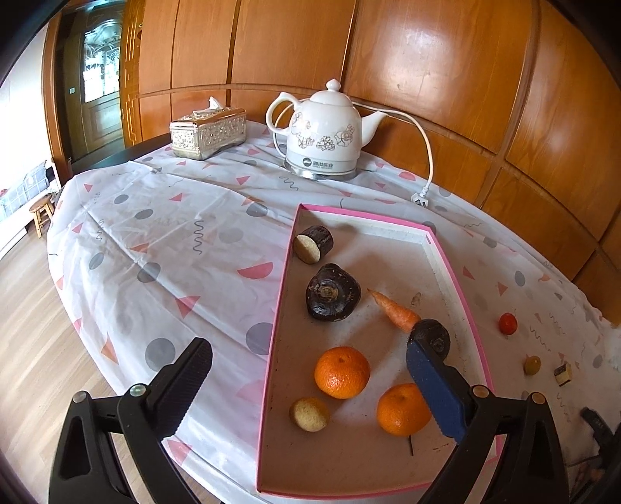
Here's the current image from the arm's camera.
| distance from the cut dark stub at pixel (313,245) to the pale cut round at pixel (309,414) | 15.8 cm. |
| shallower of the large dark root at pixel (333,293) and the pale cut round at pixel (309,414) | The pale cut round. |
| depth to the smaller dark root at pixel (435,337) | 17.8 cm. |
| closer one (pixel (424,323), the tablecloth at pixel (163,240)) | Pixel (424,323). |
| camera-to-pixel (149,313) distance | 18.9 cm. |
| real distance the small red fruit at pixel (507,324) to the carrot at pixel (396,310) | 18.1 cm. |
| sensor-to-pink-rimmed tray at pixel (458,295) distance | 22.2 cm. |
